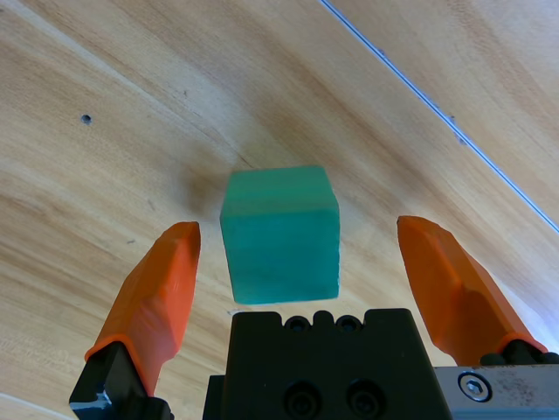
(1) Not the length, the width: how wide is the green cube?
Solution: 3.9 cm
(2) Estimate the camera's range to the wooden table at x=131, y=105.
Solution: 13.5 cm
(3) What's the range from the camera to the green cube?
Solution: 11.7 cm
